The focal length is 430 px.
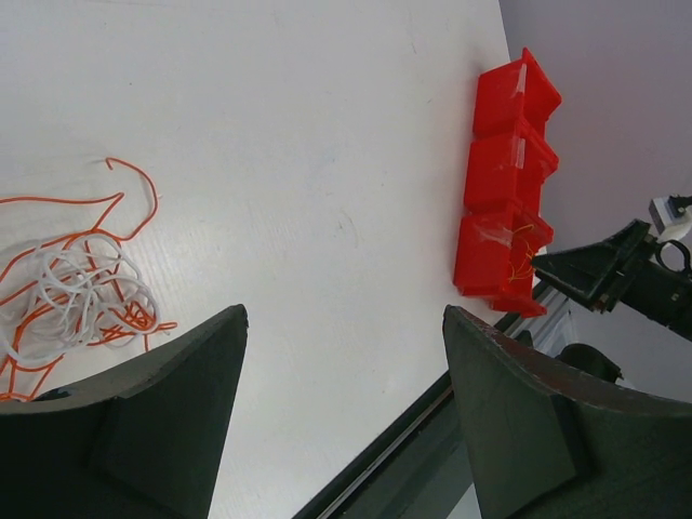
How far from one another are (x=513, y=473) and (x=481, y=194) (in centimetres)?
54.4

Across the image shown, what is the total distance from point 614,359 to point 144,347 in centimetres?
89.6

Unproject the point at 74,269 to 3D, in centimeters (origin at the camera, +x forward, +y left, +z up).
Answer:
(27.5, 18.0, -0.2)

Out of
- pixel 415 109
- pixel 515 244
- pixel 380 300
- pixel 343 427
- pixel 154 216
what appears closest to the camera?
pixel 154 216

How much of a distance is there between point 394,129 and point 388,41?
0.352ft

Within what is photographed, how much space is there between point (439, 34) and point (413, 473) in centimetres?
57.8

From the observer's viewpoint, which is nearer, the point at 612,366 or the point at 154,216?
the point at 154,216

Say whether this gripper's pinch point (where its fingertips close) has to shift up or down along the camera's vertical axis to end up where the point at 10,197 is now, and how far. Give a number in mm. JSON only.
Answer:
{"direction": "up", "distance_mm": 59}

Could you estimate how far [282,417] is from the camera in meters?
0.381

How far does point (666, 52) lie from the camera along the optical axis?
2.114ft

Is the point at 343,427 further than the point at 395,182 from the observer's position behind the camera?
No

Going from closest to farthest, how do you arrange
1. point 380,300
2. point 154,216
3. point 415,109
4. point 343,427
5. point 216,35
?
point 154,216 < point 216,35 < point 343,427 < point 380,300 < point 415,109

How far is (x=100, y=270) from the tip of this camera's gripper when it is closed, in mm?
213

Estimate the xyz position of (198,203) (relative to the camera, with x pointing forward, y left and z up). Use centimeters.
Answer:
(33.6, 12.0, 5.0)

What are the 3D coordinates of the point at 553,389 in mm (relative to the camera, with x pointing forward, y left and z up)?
(75, -36, -22)

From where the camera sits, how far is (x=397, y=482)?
47.8 centimetres

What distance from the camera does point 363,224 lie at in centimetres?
46.5

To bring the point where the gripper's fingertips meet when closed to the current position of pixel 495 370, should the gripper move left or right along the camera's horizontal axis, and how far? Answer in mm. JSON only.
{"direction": "right", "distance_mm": 36}

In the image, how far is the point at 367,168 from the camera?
0.473 metres

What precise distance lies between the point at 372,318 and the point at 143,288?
243 millimetres

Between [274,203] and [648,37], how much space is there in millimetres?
666

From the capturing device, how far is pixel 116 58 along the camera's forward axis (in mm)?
298

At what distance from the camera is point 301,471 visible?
0.392m

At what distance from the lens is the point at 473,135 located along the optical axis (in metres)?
0.637

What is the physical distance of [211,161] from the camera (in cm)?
34.5

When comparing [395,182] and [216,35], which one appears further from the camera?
[395,182]

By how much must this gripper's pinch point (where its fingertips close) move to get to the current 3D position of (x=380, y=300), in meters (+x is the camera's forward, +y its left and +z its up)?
(0.328, -0.036, -0.020)
